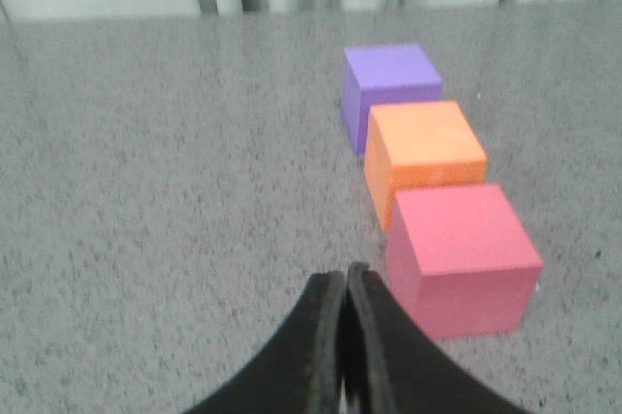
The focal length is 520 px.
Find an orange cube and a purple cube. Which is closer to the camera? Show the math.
Orange cube: at (422, 144), depth ≈ 31.6 cm
Purple cube: at (387, 74), depth ≈ 37.8 cm
Depths: 31.6 < 37.8
Closer: orange cube
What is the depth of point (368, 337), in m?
0.087
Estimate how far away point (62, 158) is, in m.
0.384
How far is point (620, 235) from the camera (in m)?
0.344
